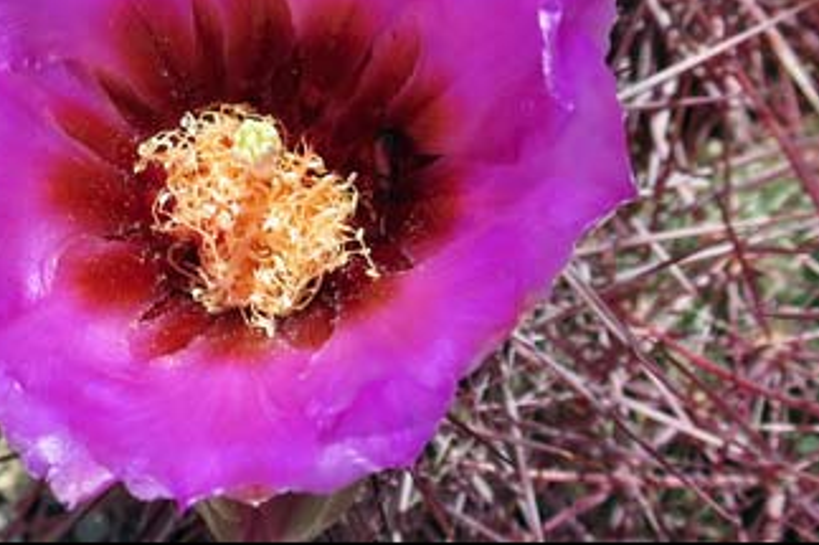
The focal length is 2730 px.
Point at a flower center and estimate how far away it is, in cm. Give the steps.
Pixel: (252, 211)
Endpoints: (176, 128), (318, 287)
Span in pixels = sqrt((318 - 176)^2 + (287 - 128)^2) = 213 px
Actual span: about 1.7 cm
Depth = focal length * actual span / span in pixels = 2730 * 1.7 / 213 = 21.8 cm
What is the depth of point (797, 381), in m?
0.273
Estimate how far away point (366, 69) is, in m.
0.226
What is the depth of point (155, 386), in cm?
20.7
